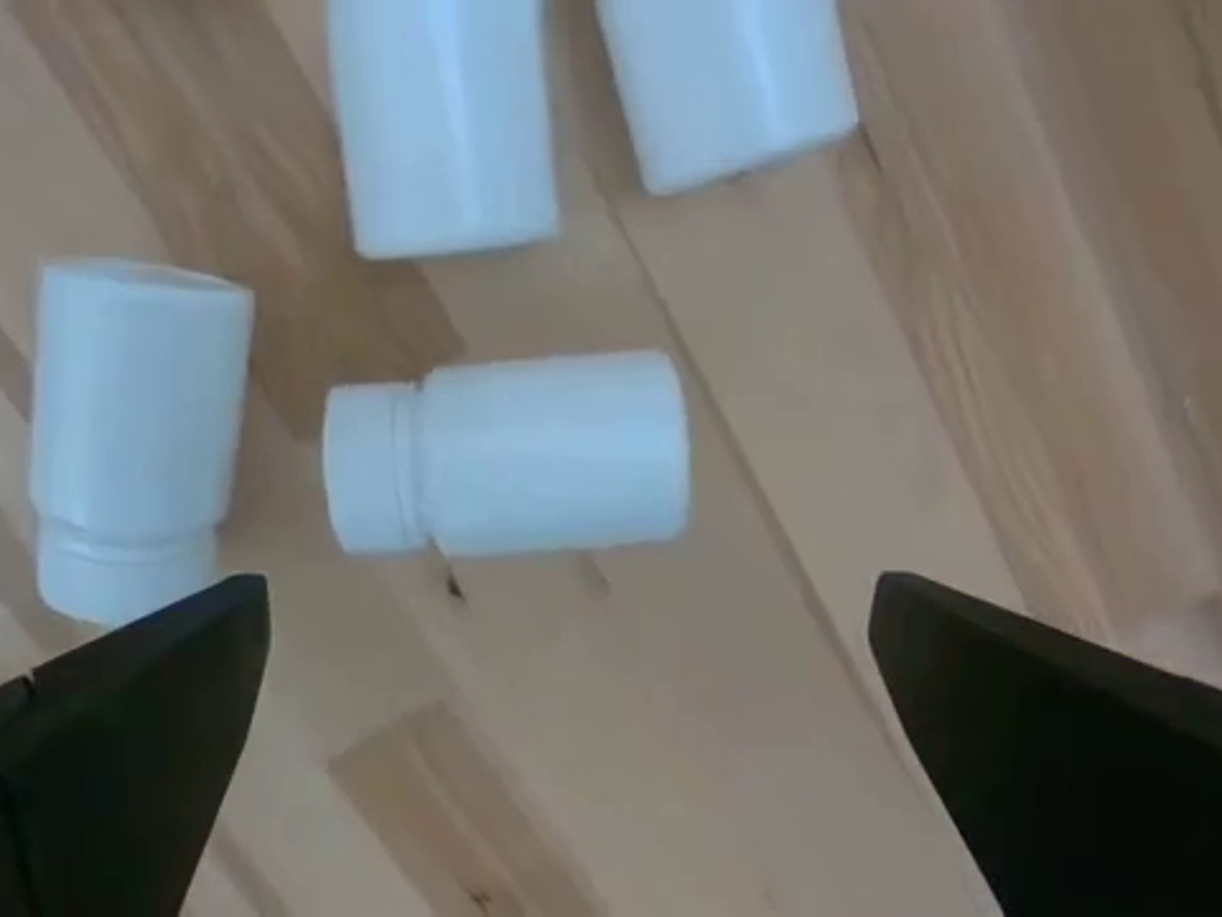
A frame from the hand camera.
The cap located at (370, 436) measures 1.8 centimeters across.
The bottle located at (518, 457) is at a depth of 15.8 centimeters.
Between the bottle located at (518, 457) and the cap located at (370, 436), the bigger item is the bottle.
